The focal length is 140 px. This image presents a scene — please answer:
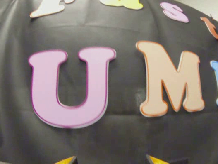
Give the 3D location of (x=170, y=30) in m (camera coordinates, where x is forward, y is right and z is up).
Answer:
(0.560, 0.282, 0.299)

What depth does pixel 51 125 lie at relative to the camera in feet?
1.277

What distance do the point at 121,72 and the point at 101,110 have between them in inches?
6.19

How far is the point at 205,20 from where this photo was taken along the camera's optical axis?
2.287 ft

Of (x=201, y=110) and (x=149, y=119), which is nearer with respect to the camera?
(x=149, y=119)

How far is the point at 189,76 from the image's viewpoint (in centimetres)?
48.4

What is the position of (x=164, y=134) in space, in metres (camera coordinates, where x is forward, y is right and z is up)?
(0.417, 0.198, -0.205)

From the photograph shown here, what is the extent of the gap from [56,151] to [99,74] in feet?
1.067

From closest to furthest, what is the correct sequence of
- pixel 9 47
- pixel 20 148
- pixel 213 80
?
pixel 20 148 < pixel 9 47 < pixel 213 80

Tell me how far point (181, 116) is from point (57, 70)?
479mm

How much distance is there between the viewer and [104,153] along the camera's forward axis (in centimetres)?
38.0

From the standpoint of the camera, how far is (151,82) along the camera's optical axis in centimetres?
43.5

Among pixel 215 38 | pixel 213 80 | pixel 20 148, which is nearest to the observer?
pixel 20 148

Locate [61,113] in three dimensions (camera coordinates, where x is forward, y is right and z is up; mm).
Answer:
(400, -152, -111)

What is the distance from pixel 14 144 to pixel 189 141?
2.251 feet

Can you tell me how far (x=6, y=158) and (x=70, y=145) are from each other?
11.70 inches

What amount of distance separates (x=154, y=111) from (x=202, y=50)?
47.7cm

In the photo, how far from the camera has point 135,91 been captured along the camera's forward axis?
43.5 centimetres

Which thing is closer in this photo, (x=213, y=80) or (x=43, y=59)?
(x=43, y=59)

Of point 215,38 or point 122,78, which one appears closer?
point 122,78

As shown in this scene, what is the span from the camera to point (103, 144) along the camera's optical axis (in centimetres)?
38.8

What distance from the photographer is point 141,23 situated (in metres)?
0.538

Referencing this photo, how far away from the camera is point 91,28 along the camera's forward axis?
1.616 feet
